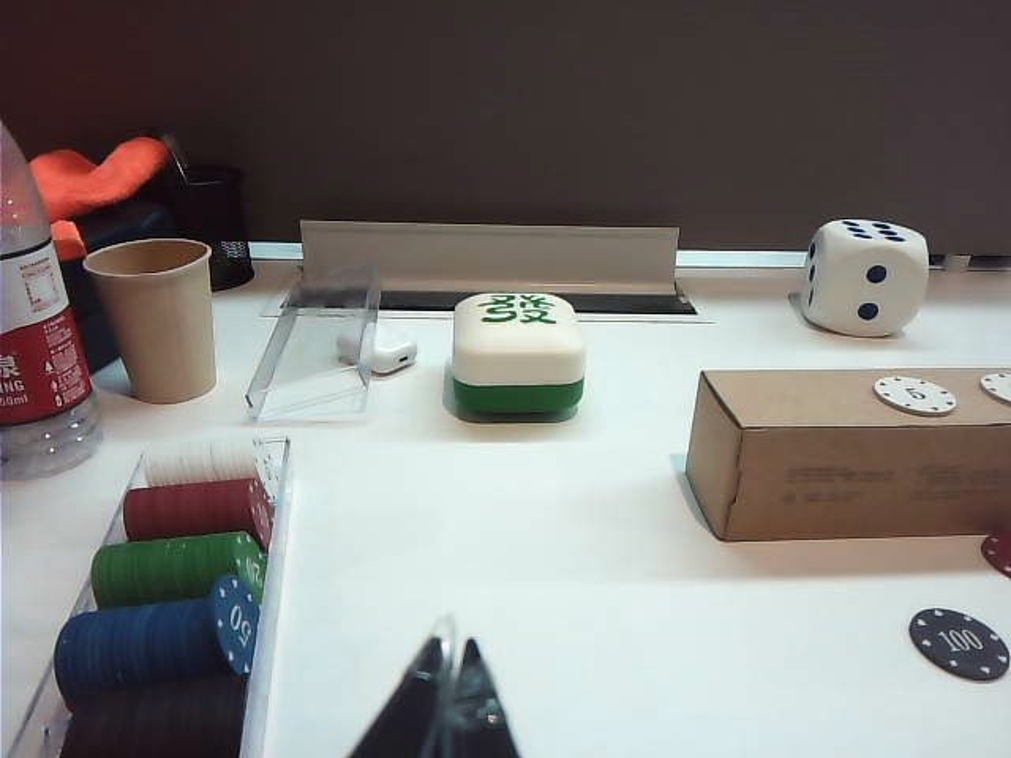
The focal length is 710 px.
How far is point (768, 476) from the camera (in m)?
0.352
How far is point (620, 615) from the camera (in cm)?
32.2
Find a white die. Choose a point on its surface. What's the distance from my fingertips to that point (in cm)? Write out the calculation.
Where the fingertips would meet: at (448, 668), depth ≈ 9.5 cm
White die: at (864, 275), depth ≈ 58.9 cm
Forward = object depth - fingertip depth = 58.9 - 9.5 = 49.4 cm
Right of the fingertips ≈ 29.2 cm
Down from the fingertips ≈ -12.4 cm
Total distance = sqrt(forward^2 + right^2 + down^2) = sqrt(49.4^2 + 29.2^2 + (-12.4)^2) = 58.7 cm
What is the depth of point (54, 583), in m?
0.331
